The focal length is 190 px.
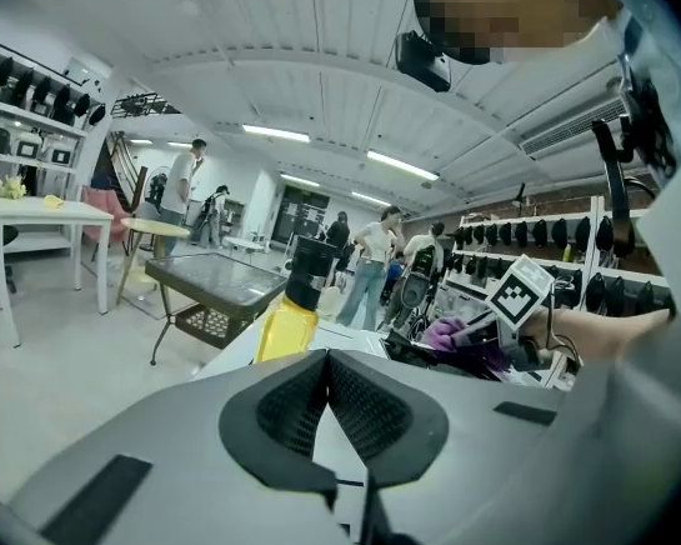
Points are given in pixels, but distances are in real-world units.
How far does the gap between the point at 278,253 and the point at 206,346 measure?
4.324m

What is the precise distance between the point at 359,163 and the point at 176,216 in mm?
3604

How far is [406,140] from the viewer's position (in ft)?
8.564

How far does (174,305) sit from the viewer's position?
1419 millimetres

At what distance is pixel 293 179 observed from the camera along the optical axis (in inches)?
179.27

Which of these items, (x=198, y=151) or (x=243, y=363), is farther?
(x=198, y=151)

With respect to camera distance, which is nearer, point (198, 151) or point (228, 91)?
point (198, 151)

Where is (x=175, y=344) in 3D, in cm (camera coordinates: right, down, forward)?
(-118.2, 55.4, 104.9)

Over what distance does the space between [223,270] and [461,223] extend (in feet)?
10.688

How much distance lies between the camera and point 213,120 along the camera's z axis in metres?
2.863

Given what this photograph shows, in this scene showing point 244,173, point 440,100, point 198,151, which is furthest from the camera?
point 244,173

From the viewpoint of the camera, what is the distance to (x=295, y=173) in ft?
14.672

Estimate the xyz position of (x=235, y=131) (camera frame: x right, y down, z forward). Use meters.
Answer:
(-2.249, -3.052, 3.082)

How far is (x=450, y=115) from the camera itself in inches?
67.66

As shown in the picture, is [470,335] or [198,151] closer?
[470,335]

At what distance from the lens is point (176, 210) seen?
1.686 metres

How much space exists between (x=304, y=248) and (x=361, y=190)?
4995 millimetres

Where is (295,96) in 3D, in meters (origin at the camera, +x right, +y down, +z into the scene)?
(-0.619, -2.595, 2.065)

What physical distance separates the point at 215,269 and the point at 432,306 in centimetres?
300.2

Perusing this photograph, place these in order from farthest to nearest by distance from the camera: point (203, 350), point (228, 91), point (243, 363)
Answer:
point (228, 91), point (203, 350), point (243, 363)

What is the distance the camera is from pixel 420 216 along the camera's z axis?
465.6 cm

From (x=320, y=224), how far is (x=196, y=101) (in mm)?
3953

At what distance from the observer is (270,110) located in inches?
97.38
